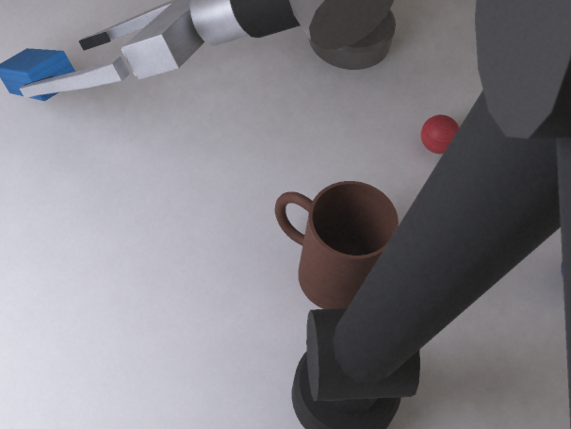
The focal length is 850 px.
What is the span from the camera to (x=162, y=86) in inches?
35.40

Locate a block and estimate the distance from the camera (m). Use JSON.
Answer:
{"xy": [33, 69], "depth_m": 0.730}

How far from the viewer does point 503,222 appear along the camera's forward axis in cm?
30.7

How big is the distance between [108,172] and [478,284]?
537 mm

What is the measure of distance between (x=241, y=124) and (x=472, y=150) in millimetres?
602

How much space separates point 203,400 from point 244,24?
1.035 ft

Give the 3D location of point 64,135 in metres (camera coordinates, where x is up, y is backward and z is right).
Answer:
(0.080, -0.858, -0.222)

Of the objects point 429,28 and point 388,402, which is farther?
point 429,28

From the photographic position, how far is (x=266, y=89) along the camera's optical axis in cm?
90.7

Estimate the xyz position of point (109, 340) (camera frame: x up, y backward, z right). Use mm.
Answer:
(-111, -750, -155)

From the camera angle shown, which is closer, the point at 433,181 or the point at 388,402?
the point at 433,181

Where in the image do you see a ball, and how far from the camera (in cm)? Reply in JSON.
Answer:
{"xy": [438, 133], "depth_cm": 84.9}

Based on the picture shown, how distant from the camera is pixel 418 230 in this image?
0.369m

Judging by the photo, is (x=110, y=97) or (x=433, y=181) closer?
(x=433, y=181)

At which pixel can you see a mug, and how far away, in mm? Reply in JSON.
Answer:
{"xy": [345, 230], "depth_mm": 795}

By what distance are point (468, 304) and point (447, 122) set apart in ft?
1.502

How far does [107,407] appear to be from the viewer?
71.9 centimetres

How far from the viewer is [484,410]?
74.2 cm

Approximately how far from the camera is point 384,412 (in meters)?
0.698

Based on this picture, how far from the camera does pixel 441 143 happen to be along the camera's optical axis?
85.2 centimetres
